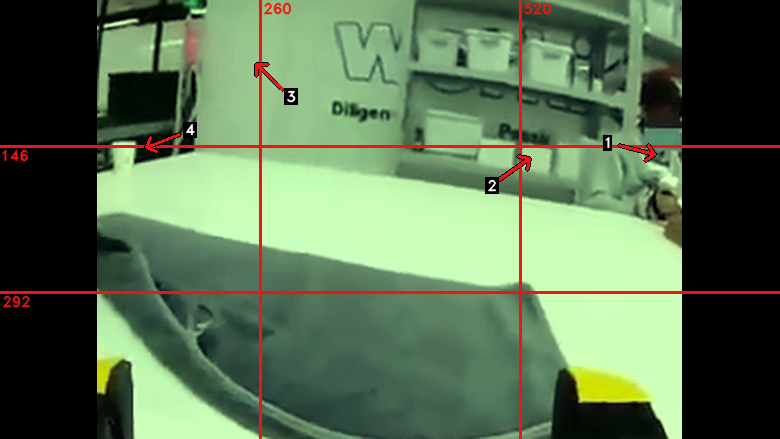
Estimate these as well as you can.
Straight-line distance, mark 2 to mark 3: 2.12 m.
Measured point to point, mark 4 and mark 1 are 3.23 m apart.
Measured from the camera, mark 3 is 2.65 m away.
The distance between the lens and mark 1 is 1.24 m.
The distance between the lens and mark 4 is 2.52 m.
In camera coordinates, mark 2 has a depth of 2.45 m.
